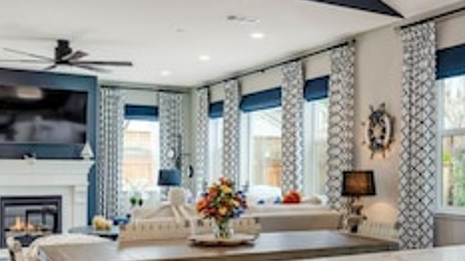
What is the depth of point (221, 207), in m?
3.514
